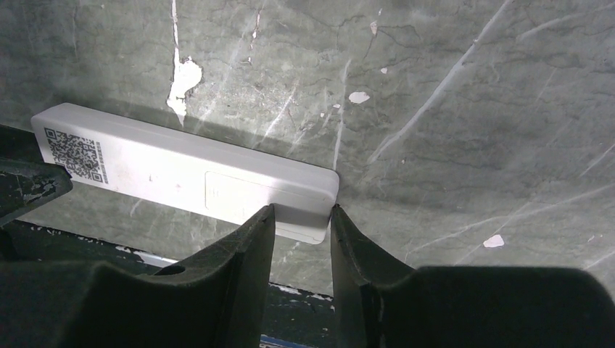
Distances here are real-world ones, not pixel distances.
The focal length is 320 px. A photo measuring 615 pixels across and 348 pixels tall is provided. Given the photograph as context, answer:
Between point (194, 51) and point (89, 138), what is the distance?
64 mm

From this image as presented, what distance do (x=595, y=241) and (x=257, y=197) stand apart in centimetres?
17.0

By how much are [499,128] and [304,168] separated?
8.8 centimetres

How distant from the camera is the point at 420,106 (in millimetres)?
136

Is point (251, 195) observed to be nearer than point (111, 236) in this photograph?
Yes

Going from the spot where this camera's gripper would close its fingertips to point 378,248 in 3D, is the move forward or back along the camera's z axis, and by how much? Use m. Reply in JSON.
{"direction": "back", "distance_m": 0.057}

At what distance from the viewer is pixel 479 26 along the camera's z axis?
11.8 cm

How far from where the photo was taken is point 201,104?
0.152 meters

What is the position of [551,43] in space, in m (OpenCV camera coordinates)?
(0.090, -0.048, 0.117)

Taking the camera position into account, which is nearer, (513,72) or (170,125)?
(513,72)

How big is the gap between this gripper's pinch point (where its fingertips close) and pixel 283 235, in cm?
1.8

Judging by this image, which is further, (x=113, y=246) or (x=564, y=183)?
(x=113, y=246)

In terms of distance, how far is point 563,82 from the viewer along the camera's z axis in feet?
0.403

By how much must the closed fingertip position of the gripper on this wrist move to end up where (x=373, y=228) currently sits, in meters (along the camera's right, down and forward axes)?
(0.039, 0.012, 0.025)

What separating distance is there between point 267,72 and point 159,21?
0.168ft

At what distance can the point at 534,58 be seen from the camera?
120mm

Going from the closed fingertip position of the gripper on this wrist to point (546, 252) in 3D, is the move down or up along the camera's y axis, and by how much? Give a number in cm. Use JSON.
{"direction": "down", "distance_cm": 2.4}

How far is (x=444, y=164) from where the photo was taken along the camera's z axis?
14.8cm

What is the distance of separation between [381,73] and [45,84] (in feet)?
0.556

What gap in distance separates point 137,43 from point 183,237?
0.117m

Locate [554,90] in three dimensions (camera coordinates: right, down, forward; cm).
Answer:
(9.7, -3.3, 12.5)

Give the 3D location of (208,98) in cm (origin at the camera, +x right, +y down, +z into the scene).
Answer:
(-5.0, -3.6, 15.0)

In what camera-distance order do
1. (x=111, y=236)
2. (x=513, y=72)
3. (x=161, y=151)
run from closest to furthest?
1. (x=513, y=72)
2. (x=161, y=151)
3. (x=111, y=236)

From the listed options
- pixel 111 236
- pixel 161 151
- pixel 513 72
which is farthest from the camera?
pixel 111 236

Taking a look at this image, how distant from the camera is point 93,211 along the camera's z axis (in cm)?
20.3

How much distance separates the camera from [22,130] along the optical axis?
162mm

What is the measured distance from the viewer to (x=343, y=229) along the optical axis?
108mm
